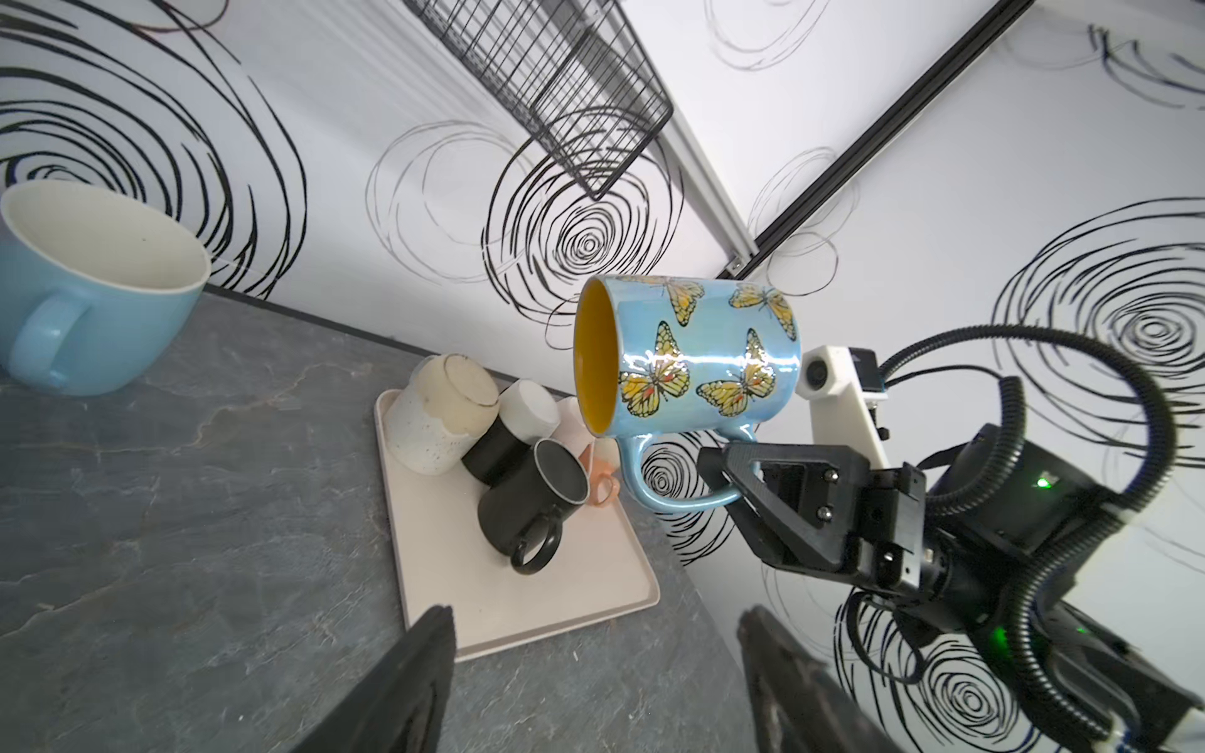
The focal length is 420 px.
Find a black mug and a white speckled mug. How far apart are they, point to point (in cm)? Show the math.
Black mug: at (524, 508), depth ≈ 42.6 cm
White speckled mug: at (445, 409), depth ≈ 40.1 cm
Gap in the image plane ≈ 11.8 cm
Depth gap = 42.6 - 40.1 = 2.5 cm
Distance = √(gap in the image plane² + depth gap²) = √(11.8² + 2.5²) = 12.1 cm
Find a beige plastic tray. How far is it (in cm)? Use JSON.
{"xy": [596, 584], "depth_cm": 52.4}
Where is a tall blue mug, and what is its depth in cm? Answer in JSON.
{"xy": [102, 265], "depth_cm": 26.2}
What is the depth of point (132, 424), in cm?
28.4
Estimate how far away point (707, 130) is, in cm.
57.3
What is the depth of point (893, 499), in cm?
22.8
